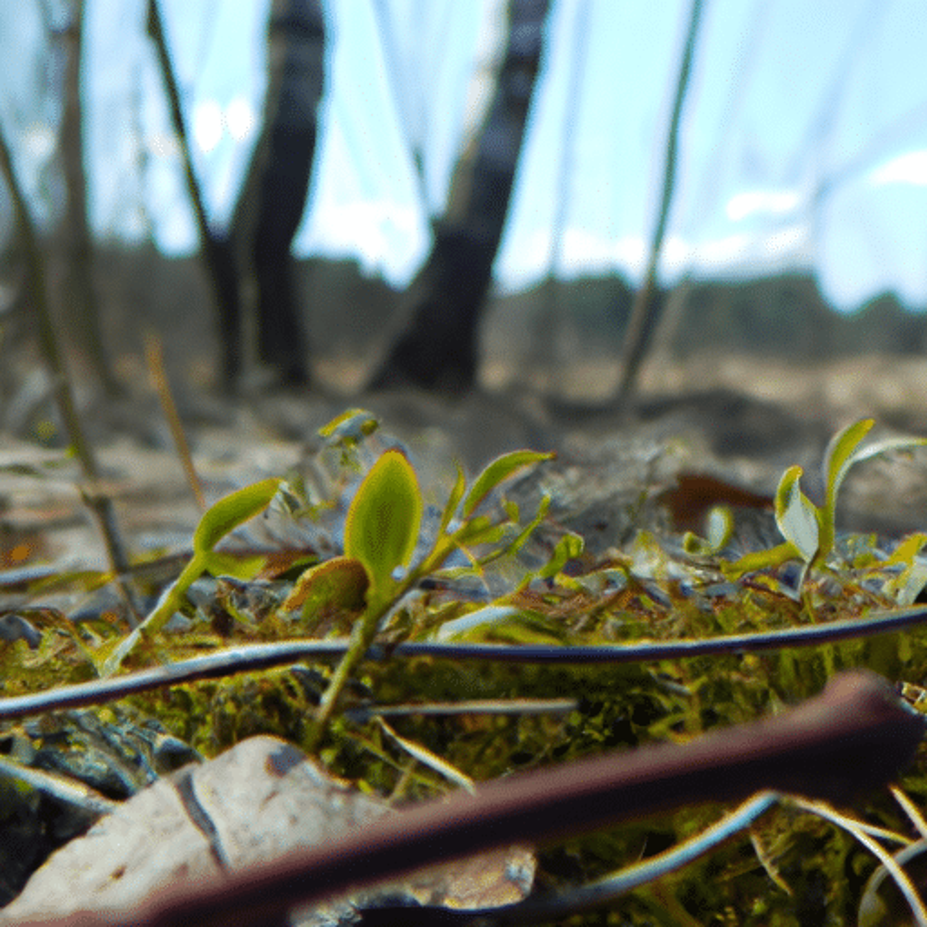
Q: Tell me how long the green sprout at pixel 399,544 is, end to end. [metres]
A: 0.047 m
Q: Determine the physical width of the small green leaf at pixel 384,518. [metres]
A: 0.010 m
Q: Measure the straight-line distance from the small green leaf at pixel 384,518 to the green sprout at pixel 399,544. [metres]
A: 0.004 m
